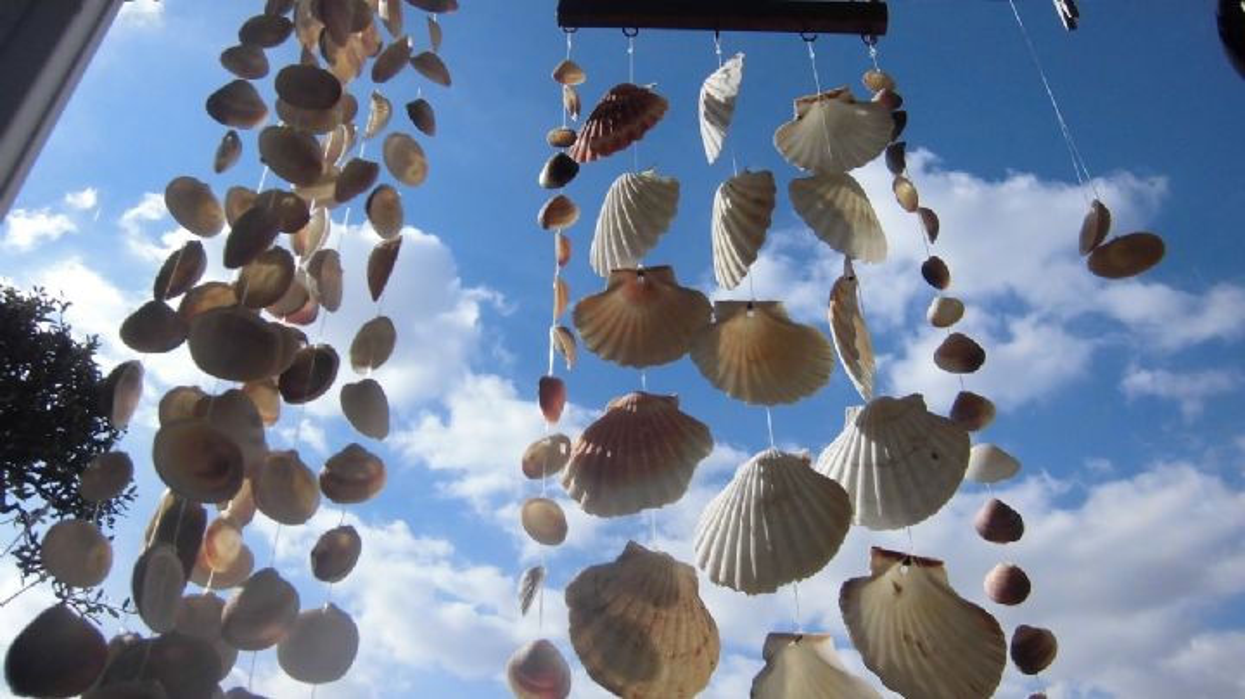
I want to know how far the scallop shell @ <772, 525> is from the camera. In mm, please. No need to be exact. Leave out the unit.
752

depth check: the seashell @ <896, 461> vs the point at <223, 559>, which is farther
seashell @ <896, 461>

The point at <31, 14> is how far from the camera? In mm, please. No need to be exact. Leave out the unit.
670

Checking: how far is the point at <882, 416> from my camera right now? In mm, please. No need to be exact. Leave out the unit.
819

